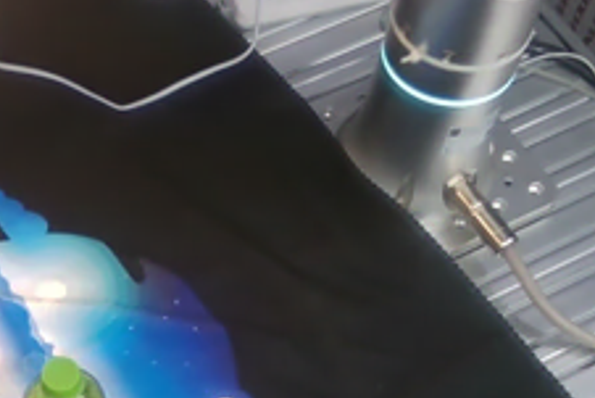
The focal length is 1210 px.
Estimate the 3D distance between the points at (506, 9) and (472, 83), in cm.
8.6
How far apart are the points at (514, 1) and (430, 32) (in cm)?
7.4
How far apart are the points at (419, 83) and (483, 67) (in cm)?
5.7
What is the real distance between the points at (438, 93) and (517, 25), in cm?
9.2
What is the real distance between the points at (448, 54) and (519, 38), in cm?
6.1
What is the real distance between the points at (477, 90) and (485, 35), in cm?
7.0
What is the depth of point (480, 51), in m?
1.026
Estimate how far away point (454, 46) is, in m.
1.025
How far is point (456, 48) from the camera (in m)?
1.027
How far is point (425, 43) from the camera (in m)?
1.039
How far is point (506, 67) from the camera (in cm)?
105.9
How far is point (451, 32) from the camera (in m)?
1.015
